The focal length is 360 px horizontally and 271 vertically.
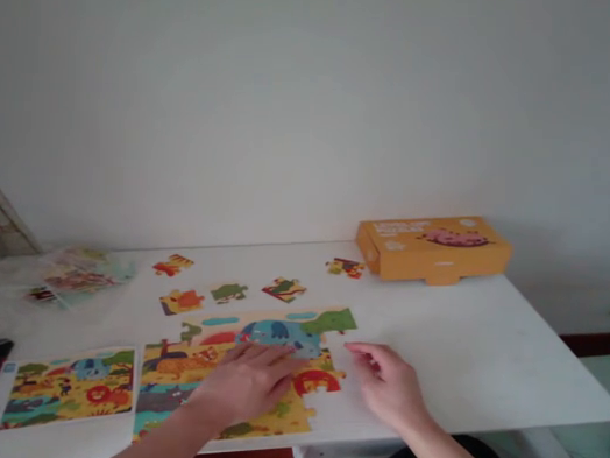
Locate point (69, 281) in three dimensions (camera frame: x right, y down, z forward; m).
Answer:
(-0.384, 0.111, 0.545)

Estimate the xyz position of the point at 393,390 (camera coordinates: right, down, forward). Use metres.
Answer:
(0.101, 0.243, 0.382)

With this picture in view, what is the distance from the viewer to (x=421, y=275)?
24.62 inches

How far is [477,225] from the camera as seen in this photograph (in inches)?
27.64

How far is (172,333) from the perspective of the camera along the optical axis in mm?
490

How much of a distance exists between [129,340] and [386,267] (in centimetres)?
43.1

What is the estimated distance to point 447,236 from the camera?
671 millimetres

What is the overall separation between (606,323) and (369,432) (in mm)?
1148

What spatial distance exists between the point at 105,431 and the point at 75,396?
74 mm

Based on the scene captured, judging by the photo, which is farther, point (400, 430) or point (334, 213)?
point (334, 213)

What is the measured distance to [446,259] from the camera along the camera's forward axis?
63.6 cm

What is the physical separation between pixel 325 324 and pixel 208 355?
0.185m

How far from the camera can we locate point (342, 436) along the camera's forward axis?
37.5 cm

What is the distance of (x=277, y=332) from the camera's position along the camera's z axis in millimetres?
508

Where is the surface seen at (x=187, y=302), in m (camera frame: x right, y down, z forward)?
(-0.190, 0.156, 0.550)

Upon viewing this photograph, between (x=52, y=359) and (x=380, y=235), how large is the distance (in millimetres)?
571

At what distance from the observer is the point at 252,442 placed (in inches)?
13.98

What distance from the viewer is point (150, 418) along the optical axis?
0.369 metres

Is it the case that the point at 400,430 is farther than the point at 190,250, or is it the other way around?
the point at 190,250

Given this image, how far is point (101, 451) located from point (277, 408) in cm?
20.9
